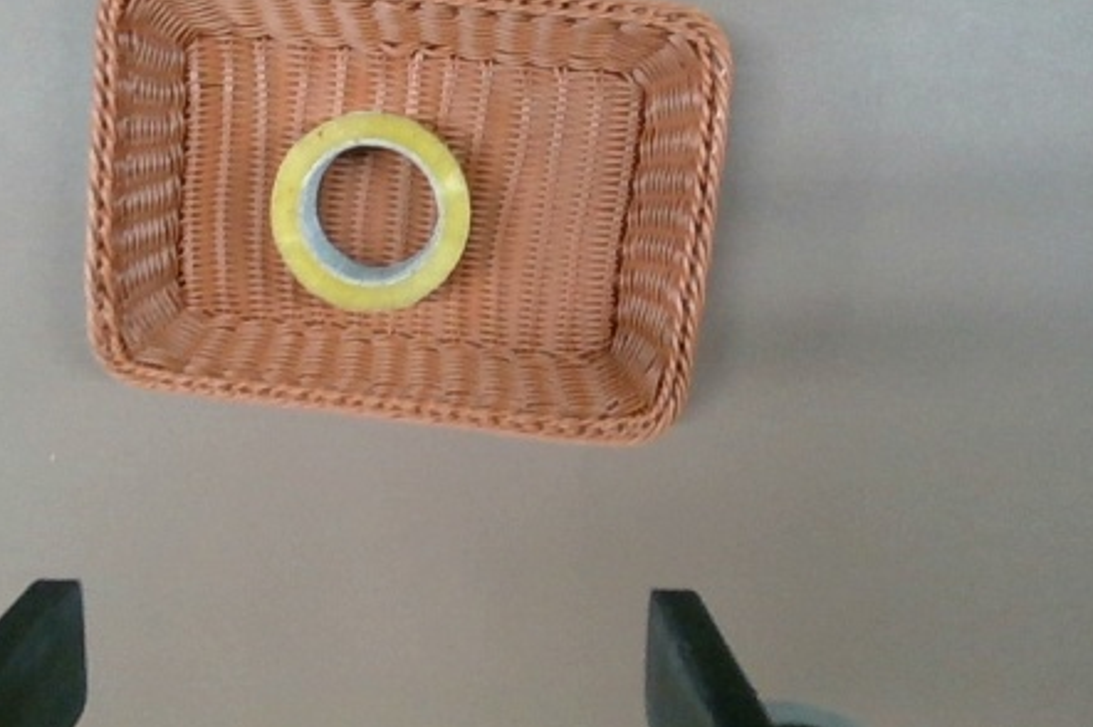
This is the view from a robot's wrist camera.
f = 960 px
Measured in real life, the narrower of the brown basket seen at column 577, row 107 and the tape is the tape.
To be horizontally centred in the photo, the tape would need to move right.
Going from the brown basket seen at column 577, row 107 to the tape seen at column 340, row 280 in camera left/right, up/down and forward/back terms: 14 centimetres to the left, 10 centimetres down and 2 centimetres back.
